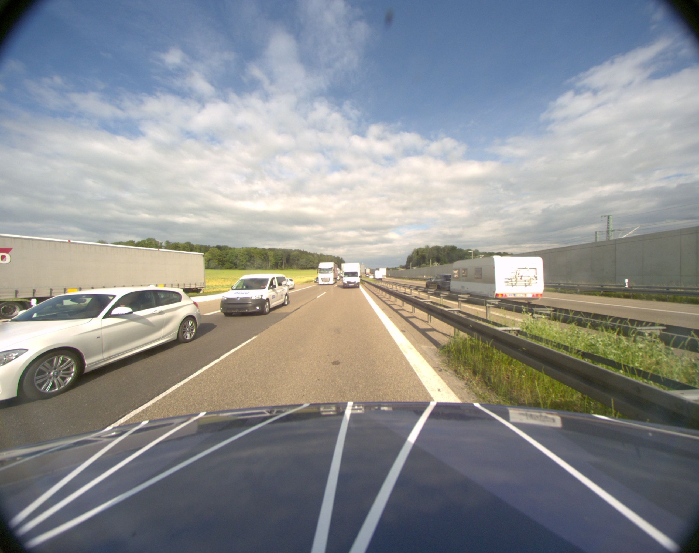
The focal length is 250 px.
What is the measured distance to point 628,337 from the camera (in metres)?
3.74

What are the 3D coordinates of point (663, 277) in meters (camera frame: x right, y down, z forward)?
(25.03, -0.09, 19.65)

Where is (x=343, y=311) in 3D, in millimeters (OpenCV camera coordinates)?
(-342, 1493, 11310)

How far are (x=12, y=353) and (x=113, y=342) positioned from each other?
112 cm

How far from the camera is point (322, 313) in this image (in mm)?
11036

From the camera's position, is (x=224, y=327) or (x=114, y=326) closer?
(x=114, y=326)

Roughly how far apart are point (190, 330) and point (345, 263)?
2554 centimetres

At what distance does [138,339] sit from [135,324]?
0.92 feet

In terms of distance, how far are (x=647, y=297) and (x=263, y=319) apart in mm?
24730

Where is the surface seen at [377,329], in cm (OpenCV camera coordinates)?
(83, 154, 759)

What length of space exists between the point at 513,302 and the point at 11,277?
912 inches

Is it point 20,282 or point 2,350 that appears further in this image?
point 20,282

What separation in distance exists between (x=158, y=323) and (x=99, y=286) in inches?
606

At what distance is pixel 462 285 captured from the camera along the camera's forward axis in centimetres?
1496

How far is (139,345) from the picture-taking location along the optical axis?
4.67 m

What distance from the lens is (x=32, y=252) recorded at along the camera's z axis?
41.5 ft

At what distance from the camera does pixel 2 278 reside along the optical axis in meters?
11.7

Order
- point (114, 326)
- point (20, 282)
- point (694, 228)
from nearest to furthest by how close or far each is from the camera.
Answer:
point (114, 326), point (20, 282), point (694, 228)

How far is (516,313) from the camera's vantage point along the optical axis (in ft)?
22.0

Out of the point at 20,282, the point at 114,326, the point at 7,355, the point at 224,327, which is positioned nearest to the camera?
the point at 7,355

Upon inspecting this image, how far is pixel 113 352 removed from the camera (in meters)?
4.16

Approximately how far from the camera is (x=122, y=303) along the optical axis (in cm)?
467

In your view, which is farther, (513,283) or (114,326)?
(513,283)
